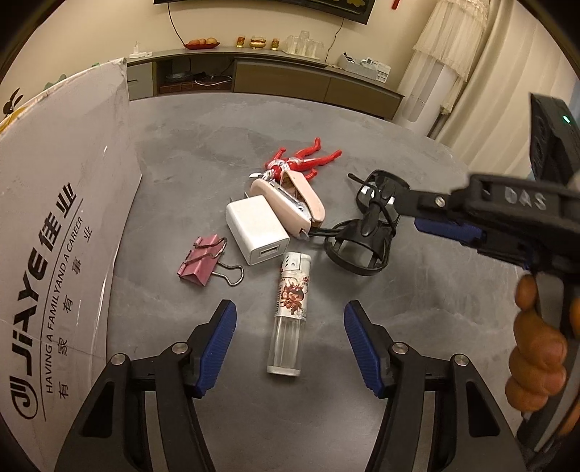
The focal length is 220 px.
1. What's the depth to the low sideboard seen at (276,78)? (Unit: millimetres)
1035 millimetres
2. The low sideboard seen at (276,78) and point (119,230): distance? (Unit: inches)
52.1 inches
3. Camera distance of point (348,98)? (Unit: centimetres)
121.2 centimetres
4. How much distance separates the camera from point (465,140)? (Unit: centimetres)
119.5 centimetres
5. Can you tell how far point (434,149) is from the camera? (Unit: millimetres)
427 millimetres
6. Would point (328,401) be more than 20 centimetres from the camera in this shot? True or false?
false
